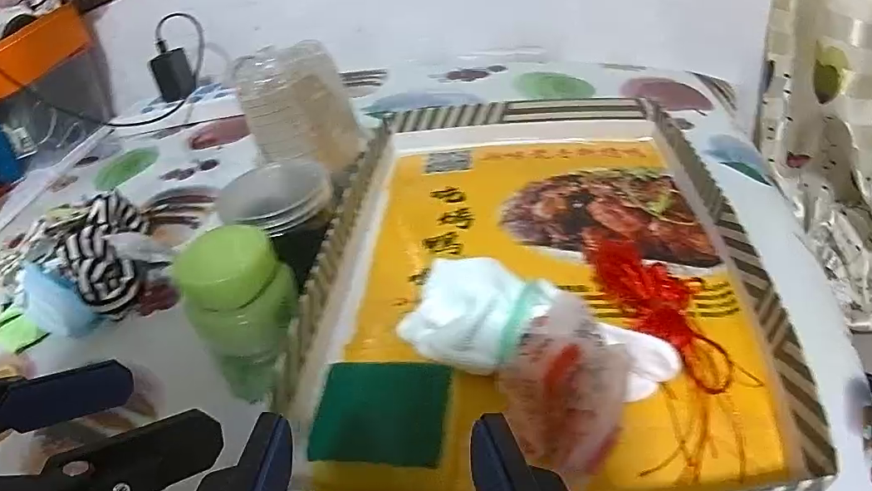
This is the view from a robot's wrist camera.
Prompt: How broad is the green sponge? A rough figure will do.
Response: approx. 5cm

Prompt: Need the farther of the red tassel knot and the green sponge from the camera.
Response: the red tassel knot

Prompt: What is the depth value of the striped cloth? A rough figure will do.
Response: approx. 31cm

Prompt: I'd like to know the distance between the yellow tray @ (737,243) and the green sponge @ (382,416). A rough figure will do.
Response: approx. 21cm

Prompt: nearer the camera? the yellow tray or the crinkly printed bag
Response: the crinkly printed bag

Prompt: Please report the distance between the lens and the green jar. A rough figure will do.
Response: approx. 24cm

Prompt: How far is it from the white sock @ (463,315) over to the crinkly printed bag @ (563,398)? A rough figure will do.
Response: approx. 7cm

